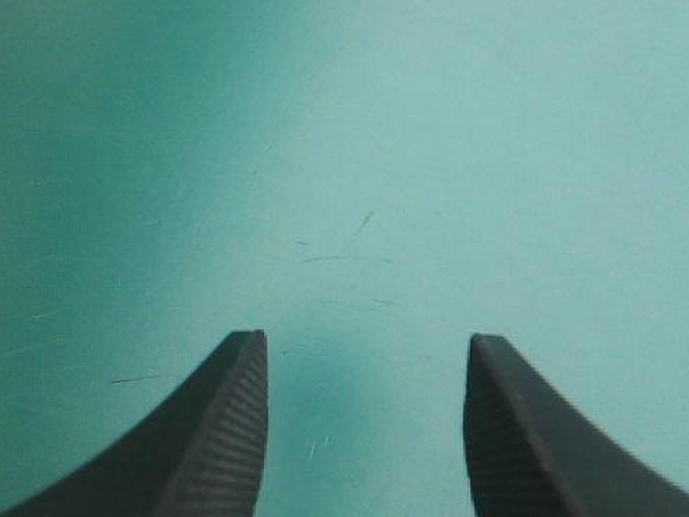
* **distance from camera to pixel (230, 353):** 4.3 inches
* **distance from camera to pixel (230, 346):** 4.5 inches
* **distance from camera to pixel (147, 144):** 14.6 inches
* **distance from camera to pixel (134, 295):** 14.1 inches
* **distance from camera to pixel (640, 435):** 14.3 inches
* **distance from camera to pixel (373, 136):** 14.9 inches
